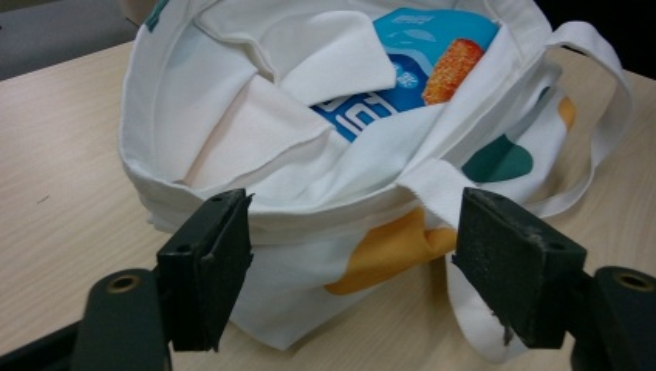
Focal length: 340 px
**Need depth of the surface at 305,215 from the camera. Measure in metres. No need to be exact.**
0.14 m.

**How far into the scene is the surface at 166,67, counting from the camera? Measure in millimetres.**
183 mm.

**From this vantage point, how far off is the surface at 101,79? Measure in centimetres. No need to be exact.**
37 cm.

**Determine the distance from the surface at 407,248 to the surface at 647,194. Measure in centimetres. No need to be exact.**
29 cm.

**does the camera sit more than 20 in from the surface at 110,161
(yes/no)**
No.

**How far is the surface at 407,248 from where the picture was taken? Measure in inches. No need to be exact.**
6 in.

